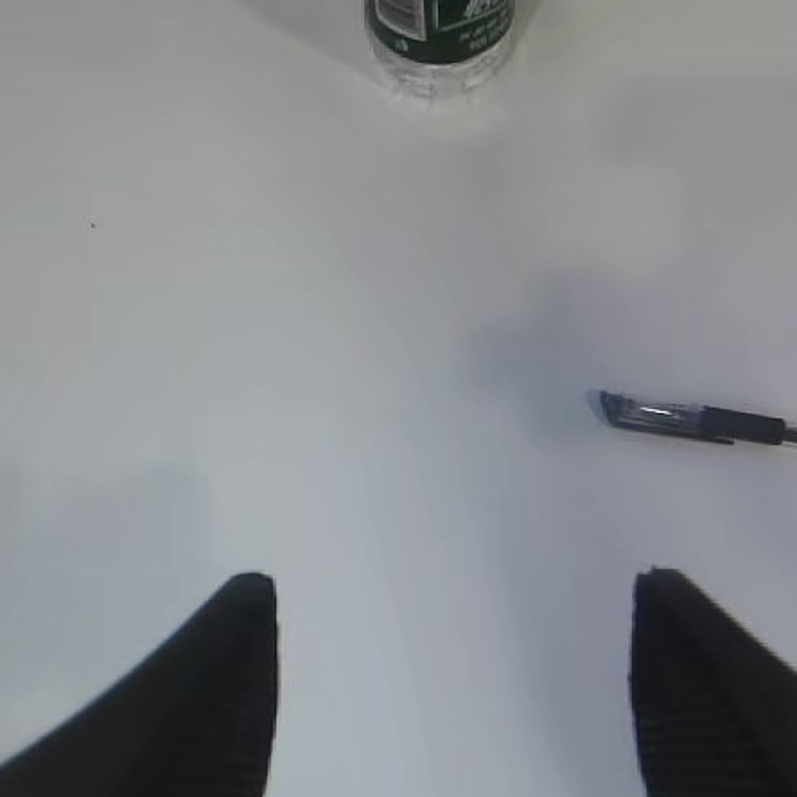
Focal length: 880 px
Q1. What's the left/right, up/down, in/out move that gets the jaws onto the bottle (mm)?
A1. It needs 3 mm left, 77 mm up and 262 mm forward.

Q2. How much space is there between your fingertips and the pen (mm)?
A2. approx 228 mm

